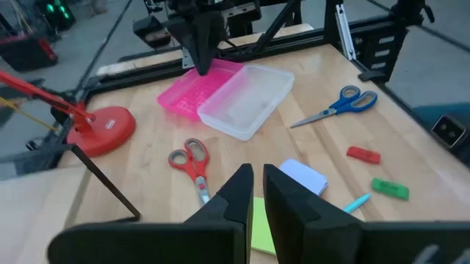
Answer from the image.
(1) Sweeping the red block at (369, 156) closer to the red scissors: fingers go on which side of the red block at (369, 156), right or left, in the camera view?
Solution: right
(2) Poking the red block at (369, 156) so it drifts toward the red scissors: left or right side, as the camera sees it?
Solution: right
